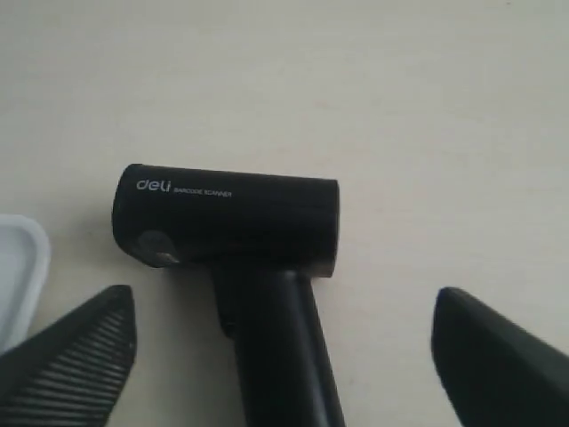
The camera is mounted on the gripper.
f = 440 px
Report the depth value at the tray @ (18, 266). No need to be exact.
Somewhere near 25 cm.

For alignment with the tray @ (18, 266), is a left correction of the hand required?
yes

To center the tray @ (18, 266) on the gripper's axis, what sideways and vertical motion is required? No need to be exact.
You'd move 15 cm to the left and 5 cm down.

